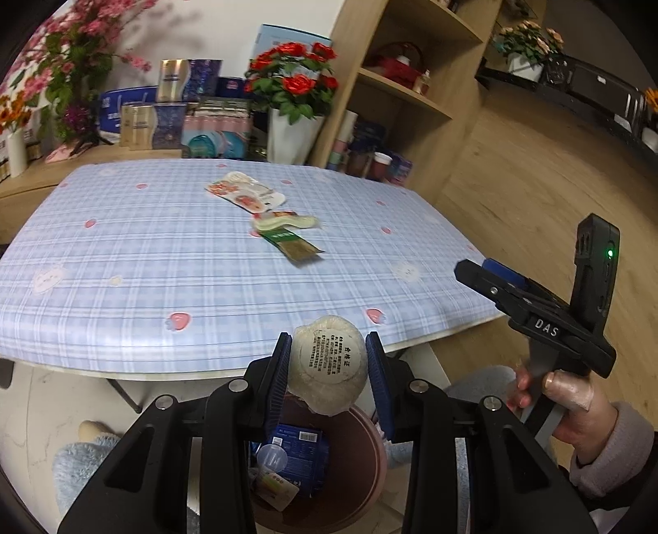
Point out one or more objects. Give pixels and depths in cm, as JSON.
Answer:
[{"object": "brown round bin", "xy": [370, 464], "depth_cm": 33.2}, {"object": "white wrapped ball", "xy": [329, 372], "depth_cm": 10.2}, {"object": "blue packet", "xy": [298, 452], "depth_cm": 41.5}]

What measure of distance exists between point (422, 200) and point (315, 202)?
511mm

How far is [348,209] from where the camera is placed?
583 mm

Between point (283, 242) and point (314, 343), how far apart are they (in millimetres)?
286

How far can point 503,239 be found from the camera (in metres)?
0.704

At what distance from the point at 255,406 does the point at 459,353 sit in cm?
99.9

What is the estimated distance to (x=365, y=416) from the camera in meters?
0.378

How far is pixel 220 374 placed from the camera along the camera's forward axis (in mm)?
246

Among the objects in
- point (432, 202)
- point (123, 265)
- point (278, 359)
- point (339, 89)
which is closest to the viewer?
point (278, 359)

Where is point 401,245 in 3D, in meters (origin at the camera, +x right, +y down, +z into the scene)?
(0.162, -0.060, 0.531)

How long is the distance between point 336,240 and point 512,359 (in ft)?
2.371

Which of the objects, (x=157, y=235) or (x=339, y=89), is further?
(x=339, y=89)

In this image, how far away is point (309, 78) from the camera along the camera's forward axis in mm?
518

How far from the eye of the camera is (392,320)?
355mm

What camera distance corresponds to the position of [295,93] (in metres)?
0.511

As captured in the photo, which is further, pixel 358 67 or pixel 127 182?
pixel 358 67

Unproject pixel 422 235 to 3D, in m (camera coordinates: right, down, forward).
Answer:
(0.244, -0.098, 0.615)

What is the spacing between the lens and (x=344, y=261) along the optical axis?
0.423 metres
